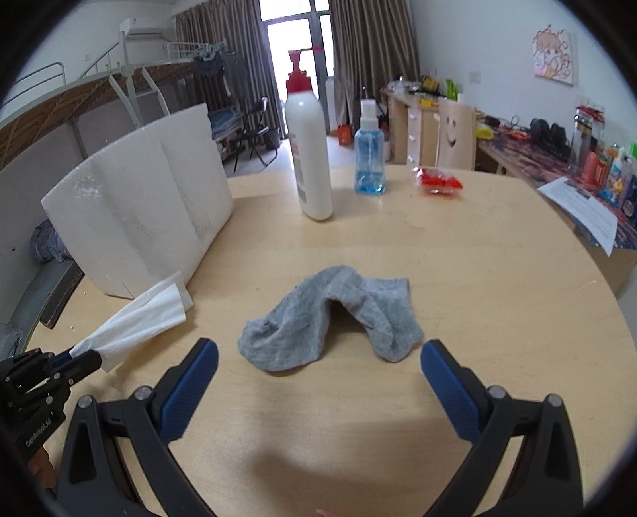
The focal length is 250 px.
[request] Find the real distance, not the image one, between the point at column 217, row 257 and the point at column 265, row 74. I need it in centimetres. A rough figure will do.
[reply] 355 centimetres
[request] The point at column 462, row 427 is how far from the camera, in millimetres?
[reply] 62 millimetres
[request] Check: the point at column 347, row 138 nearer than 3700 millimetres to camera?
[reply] yep
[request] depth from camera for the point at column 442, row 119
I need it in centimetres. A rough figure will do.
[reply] 74 centimetres
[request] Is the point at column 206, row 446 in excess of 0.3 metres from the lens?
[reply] nope
